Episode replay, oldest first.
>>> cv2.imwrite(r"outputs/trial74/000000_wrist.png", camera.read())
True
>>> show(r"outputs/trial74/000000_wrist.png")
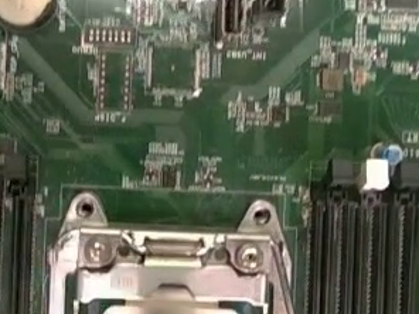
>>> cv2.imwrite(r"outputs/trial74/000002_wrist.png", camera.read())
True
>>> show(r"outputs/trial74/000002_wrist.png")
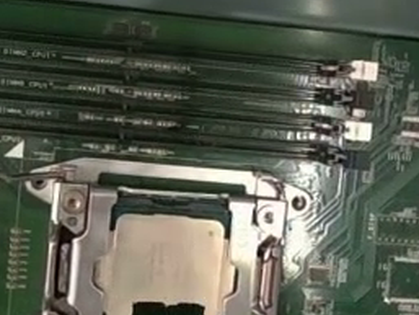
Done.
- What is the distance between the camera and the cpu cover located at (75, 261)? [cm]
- about 22.3 cm
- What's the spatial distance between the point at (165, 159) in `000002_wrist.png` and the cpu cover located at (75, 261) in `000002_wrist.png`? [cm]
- about 4.7 cm
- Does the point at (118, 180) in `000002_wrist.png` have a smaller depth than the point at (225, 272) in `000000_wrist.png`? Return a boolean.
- false
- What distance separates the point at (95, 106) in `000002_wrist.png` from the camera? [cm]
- about 22.3 cm
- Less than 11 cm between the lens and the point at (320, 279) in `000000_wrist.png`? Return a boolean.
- false
